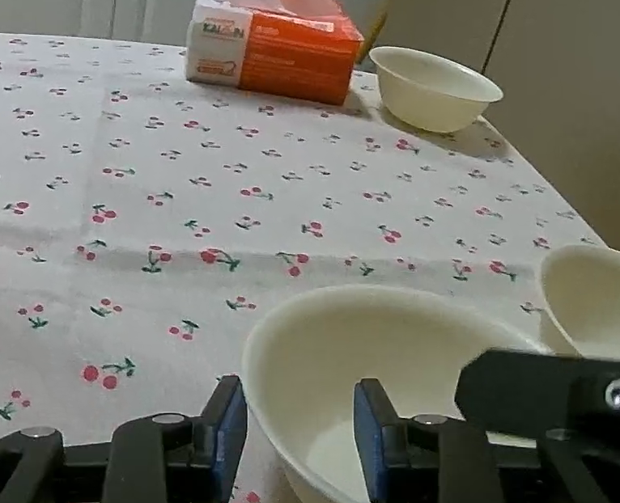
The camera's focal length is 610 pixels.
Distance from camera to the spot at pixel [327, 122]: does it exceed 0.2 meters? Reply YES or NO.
YES
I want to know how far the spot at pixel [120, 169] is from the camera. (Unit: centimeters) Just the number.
30.8
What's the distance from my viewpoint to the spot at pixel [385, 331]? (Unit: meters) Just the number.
0.191
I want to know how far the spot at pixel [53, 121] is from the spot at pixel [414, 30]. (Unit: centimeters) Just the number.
83.9
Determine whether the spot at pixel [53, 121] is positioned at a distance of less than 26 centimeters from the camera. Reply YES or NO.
NO
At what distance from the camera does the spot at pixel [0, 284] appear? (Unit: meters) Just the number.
0.214
